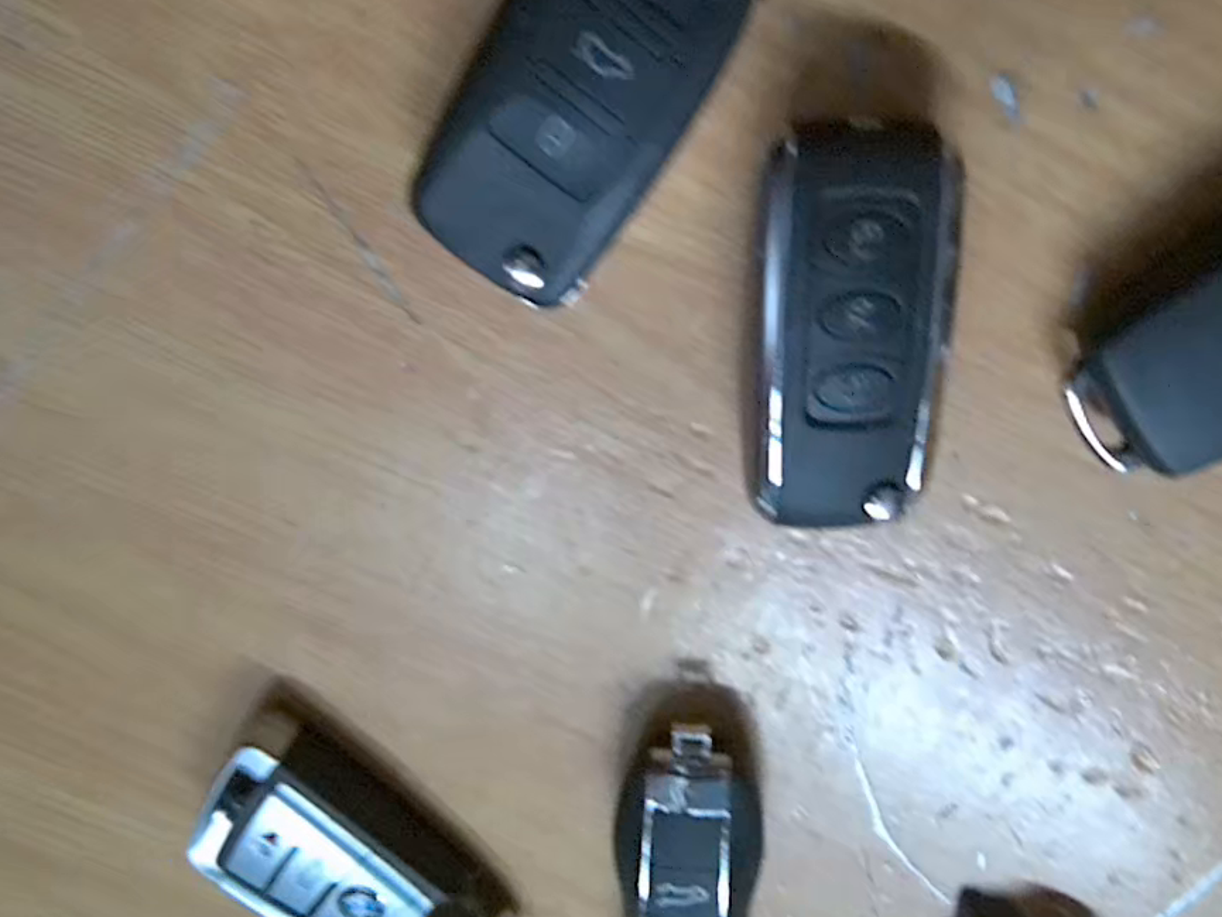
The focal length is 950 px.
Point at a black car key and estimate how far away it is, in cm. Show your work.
Pixel: (627, 3)
Edges: (501, 8), (688, 123)
Apparent size = √((688 − 501)² + (123 − 8)²) = 220 px
Actual size ≈ 3.2 cm
Depth = focal length × actual size ÷ apparent size = 950 × 3.2 ÷ 220 = 13.8 cm
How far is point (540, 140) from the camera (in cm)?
14.9
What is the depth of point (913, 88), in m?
0.159
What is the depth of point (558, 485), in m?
0.188
